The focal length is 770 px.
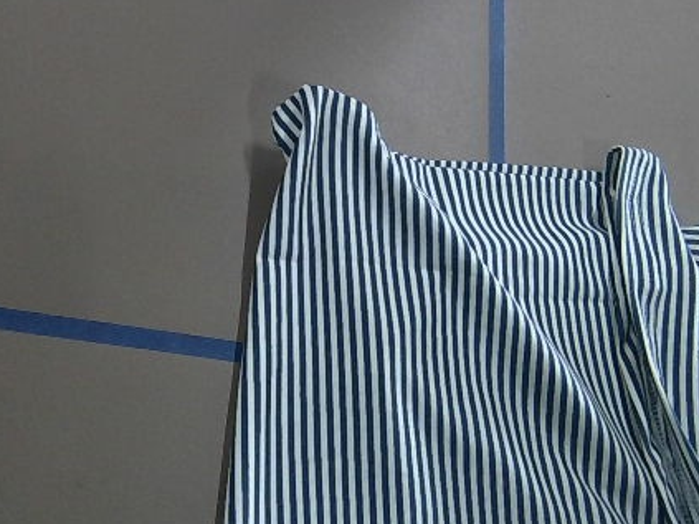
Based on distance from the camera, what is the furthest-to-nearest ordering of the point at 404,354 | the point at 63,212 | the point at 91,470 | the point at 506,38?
the point at 506,38
the point at 404,354
the point at 63,212
the point at 91,470

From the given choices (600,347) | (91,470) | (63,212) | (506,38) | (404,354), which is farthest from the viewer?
(506,38)

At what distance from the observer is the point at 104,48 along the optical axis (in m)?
0.388

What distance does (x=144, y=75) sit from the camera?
39.1 centimetres

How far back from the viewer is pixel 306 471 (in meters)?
0.359

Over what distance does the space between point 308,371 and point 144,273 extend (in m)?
0.092

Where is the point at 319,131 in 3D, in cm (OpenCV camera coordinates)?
(-1.5, -6.8, 39.6)

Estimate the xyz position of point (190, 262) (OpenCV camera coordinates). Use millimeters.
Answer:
(-78, 0, 371)

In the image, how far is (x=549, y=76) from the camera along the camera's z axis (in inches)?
18.55

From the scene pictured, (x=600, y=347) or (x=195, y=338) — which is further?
(x=600, y=347)

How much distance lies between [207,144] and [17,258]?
0.361 feet

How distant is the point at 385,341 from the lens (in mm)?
383

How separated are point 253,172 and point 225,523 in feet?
0.563

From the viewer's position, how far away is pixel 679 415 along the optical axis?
42.4 centimetres

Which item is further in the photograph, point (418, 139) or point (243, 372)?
point (418, 139)

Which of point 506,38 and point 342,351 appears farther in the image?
point 506,38

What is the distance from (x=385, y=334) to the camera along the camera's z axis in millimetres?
384

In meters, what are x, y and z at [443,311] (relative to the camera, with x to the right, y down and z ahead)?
(0.048, 0.025, 0.399)

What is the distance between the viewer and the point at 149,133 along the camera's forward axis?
1.256ft

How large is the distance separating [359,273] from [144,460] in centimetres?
13.7

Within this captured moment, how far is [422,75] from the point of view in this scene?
44.4cm

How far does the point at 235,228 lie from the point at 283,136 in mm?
55

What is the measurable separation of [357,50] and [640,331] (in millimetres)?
217
